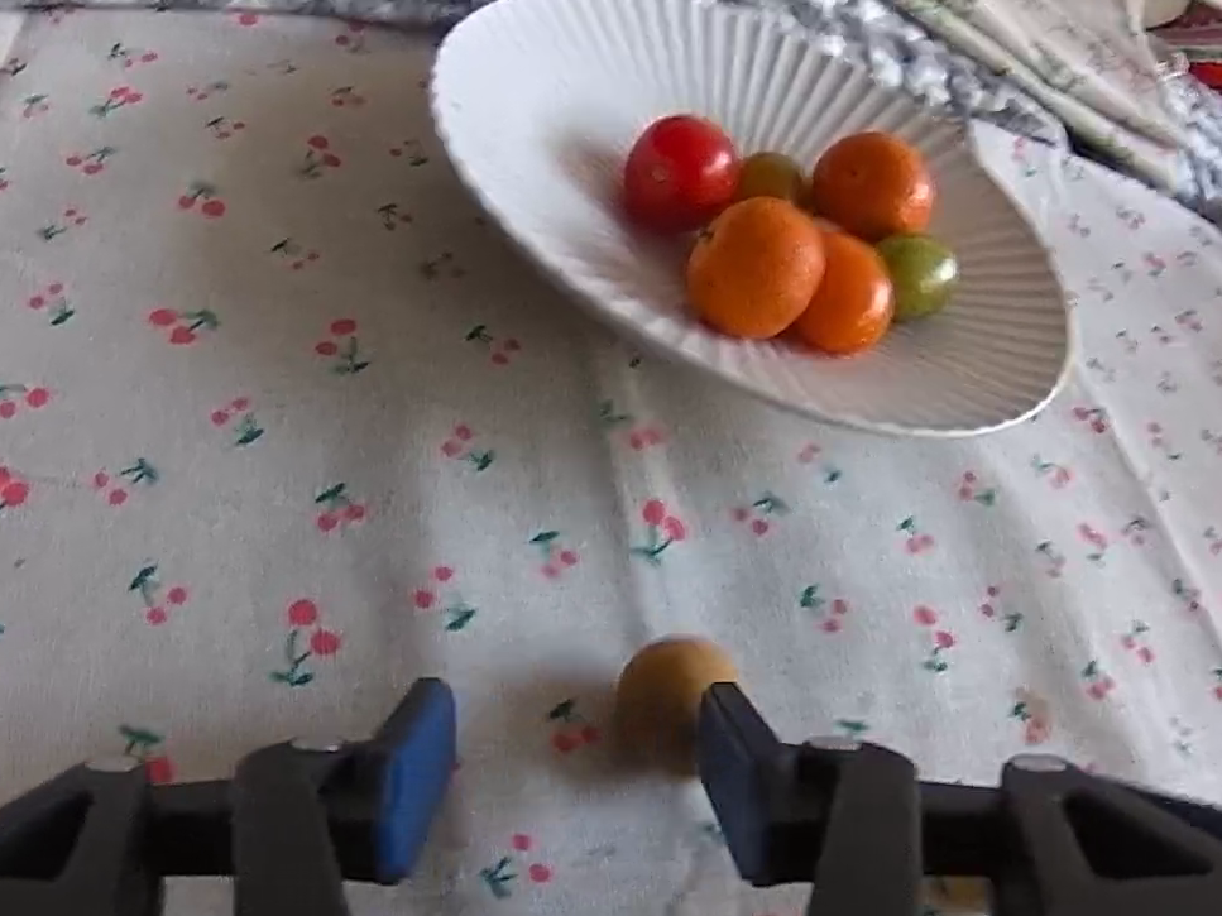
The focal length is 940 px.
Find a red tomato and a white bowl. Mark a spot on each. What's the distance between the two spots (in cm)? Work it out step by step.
Red tomato: pixel (685, 158), depth ≈ 27.1 cm
White bowl: pixel (544, 84), depth ≈ 29.0 cm
Offset across the image ≈ 5.5 cm
Depth offset = 29.0 - 27.1 = 1.9 cm
Straight-line distance = √(offset across the image² + depth offset²) = √(5.5² + 1.9²) = 5.8 cm
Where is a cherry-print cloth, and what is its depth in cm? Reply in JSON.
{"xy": [46, 392], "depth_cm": 19.6}
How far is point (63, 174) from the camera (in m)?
0.239
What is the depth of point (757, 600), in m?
0.221
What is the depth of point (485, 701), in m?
0.184
